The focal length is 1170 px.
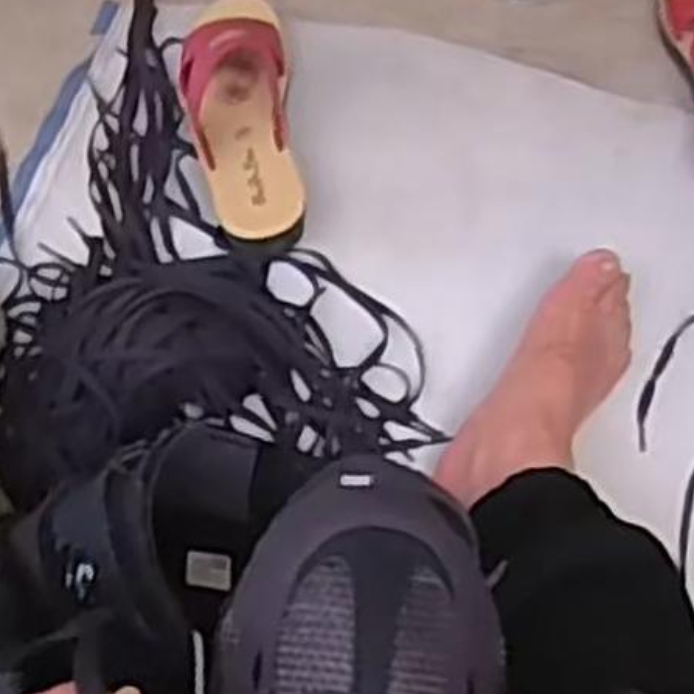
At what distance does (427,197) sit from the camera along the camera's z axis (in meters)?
0.887

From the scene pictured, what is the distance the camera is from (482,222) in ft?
2.884

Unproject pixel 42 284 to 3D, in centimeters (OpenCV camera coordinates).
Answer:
(-21.9, -4.5, 85.4)

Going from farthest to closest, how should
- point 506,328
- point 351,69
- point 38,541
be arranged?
point 351,69
point 506,328
point 38,541

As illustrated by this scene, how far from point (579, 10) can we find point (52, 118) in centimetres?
44.4

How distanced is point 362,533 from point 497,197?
0.529 m

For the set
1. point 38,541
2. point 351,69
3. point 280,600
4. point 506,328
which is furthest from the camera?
point 351,69

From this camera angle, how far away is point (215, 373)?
2.605ft

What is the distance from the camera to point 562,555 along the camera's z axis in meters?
0.609

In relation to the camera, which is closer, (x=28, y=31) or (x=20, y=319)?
(x=20, y=319)

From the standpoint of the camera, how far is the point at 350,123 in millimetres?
908

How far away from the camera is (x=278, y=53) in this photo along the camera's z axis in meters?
0.913

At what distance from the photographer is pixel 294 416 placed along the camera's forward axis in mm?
822

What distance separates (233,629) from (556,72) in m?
0.642

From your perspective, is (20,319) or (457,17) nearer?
(20,319)

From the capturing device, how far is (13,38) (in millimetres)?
958

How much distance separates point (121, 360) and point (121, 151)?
0.216 m

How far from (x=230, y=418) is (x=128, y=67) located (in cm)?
32.1

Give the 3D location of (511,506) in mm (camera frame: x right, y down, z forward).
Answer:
(92, 89, 658)

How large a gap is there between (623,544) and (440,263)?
30.8 cm

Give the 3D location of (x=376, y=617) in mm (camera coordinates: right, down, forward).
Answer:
(10, 88, 388)

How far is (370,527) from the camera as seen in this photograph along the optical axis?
401 millimetres

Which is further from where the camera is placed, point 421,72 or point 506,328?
point 421,72
